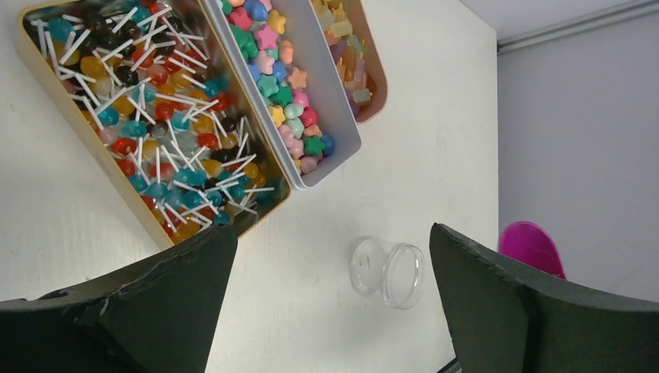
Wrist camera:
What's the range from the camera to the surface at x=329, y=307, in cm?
Approx. 41.9 centimeters
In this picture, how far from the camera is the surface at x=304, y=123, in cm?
Approx. 37.6 centimeters
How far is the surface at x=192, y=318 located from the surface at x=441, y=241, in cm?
Approx. 9.3 centimeters
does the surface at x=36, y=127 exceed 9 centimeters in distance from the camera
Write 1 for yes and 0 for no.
1
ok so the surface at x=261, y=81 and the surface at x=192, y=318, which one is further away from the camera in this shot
The surface at x=261, y=81
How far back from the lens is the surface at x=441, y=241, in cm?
Approx. 13.1 centimeters
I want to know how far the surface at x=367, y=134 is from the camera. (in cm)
Approx. 46.9 centimeters
